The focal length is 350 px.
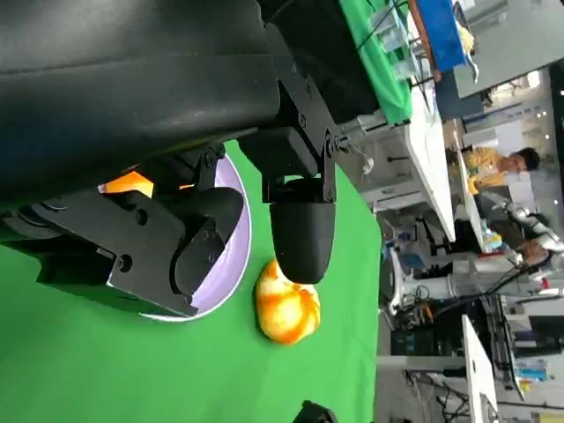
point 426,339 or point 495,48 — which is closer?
point 495,48

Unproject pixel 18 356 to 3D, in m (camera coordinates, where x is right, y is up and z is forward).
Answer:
(-0.169, -0.091, 0.216)

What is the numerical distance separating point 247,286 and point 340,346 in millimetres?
230

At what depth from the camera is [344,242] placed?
0.65 m

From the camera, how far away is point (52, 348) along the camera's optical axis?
231 mm

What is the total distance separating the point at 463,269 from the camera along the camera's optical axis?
245.6 centimetres

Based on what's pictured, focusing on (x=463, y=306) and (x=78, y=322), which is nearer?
(x=78, y=322)

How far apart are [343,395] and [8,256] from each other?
0.47 m

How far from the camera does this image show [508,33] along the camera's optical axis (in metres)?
1.24

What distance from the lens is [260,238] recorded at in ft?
1.47

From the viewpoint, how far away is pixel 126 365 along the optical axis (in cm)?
26.9

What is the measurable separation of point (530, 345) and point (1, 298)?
10.714ft

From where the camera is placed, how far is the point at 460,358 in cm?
152.6

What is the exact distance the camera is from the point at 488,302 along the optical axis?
8.526 feet

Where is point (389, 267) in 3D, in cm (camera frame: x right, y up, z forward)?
(71.7, -38.5, 243.8)

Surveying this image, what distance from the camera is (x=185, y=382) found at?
308 mm

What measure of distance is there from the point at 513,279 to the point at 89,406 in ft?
8.71

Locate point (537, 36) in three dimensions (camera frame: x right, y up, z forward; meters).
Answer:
(0.853, 0.604, 1.170)

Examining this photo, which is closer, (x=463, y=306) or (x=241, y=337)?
(x=241, y=337)

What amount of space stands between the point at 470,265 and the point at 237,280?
2496 mm

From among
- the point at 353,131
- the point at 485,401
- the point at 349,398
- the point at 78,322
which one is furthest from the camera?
the point at 485,401

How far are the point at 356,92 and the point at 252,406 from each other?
0.84 m

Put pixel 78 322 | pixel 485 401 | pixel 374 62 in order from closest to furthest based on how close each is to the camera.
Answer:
1. pixel 78 322
2. pixel 374 62
3. pixel 485 401
